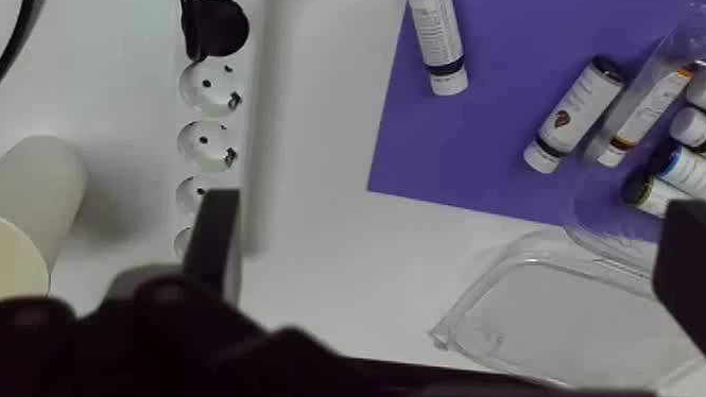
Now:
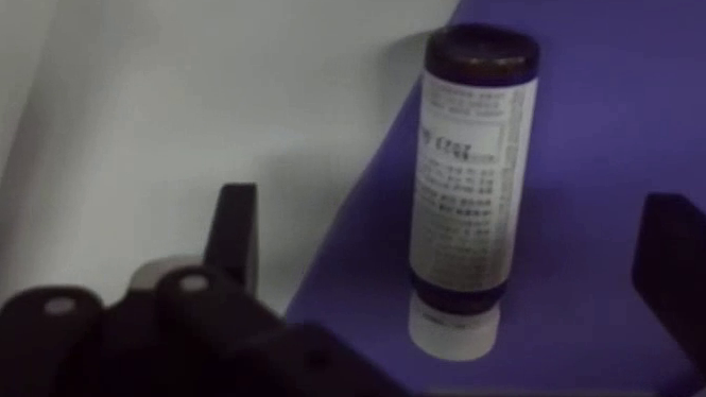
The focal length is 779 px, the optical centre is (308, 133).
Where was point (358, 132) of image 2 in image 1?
[392, 15]
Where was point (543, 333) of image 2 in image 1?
[495, 80]
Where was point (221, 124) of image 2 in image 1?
[338, 26]
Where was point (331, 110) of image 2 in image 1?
[379, 9]
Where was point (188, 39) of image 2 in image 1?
out of view
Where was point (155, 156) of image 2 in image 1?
[316, 45]
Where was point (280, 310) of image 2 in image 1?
[383, 98]
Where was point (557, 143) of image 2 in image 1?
out of view
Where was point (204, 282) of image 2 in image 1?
on the gripper
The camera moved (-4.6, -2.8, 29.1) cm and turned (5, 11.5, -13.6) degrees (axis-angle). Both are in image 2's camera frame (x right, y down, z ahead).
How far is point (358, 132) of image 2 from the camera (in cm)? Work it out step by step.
Same point in image 1: (392, 15)
Lens distortion: small
Without the rotation = (392, 15) rotated by (-5, -11.5, 13.6) degrees = (254, 88)
Disparity in x = 254 − 358 = -104 px
Pixels from centre = 254 − 308 = -54 px
Depth = (focal length × move right − pixels from centre × move ahead) ÷ disparity = (779 × (-4.6) − (-54) × 29.1) ÷ (-104) = (-3583.4 − (-1571.4)) ÷ (-104) = -2012 ÷ (-104) = 19.3 cm
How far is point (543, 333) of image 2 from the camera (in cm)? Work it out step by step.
Same point in image 1: (495, 80)
Lens distortion: small
Without the rotation = (495, 80) rotated by (-5, -11.5, 13.6) degrees = (336, 174)
Disparity in x = 336 − 543 = -207 px
Pixels from centre = 336 − 308 = 28 px
Depth = (focal length × move right − pixels from centre × move ahead) ÷ disparity = (779 × (-4.6) − 28 × 29.1) ÷ (-207) = (-3583.4 − 814.8) ÷ (-207) = -4398.2 ÷ (-207) = 21.2 cm
